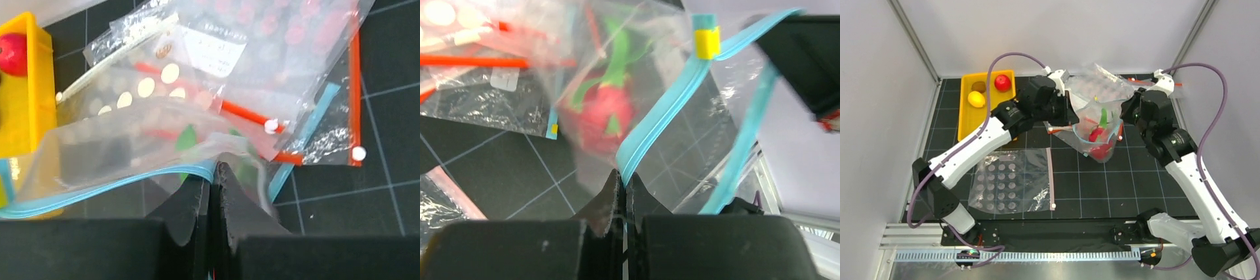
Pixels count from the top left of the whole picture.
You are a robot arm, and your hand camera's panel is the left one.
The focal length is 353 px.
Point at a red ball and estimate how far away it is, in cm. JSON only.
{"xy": [11, 52], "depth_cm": 59.2}
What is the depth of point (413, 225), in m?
0.37
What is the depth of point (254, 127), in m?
0.44
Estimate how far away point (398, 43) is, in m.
0.42
